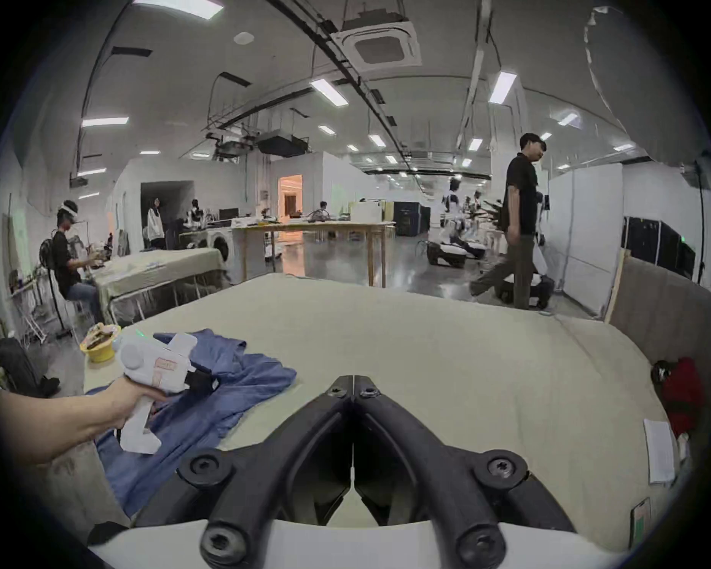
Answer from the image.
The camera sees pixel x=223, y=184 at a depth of 6095 mm.
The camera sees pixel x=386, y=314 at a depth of 771 mm.
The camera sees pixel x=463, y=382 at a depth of 419 mm.
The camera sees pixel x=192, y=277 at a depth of 1551 mm.
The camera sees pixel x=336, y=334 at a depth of 635 mm.
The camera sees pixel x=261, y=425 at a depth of 308 mm.
